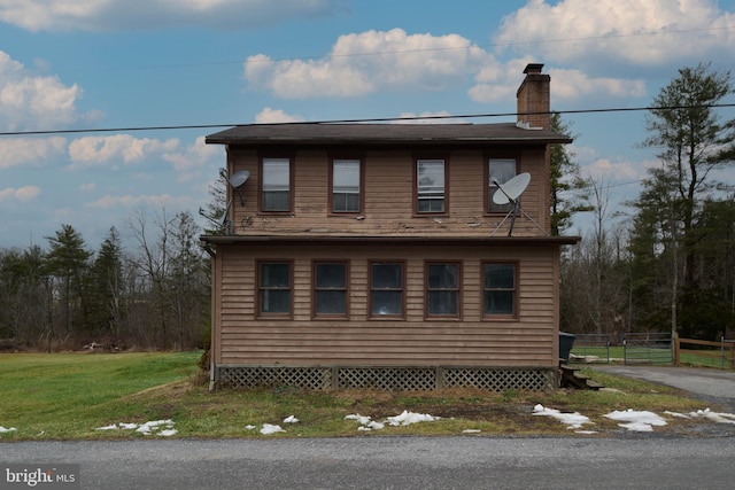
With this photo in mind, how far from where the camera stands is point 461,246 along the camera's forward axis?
14.6 meters

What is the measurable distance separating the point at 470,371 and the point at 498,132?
5644 millimetres

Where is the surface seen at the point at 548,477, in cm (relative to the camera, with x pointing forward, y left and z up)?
(753, -213, -275)

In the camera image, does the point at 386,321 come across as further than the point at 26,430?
Yes

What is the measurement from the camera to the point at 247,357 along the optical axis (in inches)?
576

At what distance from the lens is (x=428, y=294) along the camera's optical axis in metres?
14.7

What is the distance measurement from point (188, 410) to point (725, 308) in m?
31.2

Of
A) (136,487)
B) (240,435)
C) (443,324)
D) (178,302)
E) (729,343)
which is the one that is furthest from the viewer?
(178,302)

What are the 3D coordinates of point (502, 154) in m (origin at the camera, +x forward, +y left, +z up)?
(14.77, -3.12, 2.10)

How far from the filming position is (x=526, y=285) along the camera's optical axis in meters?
14.5

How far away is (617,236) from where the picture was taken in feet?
173

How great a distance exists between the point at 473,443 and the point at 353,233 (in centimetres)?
643

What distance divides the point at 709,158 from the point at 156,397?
114ft

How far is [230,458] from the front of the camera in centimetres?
859

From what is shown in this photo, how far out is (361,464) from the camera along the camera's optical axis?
822 cm

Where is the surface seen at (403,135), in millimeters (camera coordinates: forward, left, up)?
(14672, -831, 2507)

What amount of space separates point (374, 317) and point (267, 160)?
4435 mm

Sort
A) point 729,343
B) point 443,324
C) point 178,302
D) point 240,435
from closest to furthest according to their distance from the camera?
1. point 240,435
2. point 443,324
3. point 729,343
4. point 178,302

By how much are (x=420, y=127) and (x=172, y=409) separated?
358 inches

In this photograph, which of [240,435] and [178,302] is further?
[178,302]

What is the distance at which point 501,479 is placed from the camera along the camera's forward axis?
7.48 meters

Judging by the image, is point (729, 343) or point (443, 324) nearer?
point (443, 324)

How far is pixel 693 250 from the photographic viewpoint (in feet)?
121
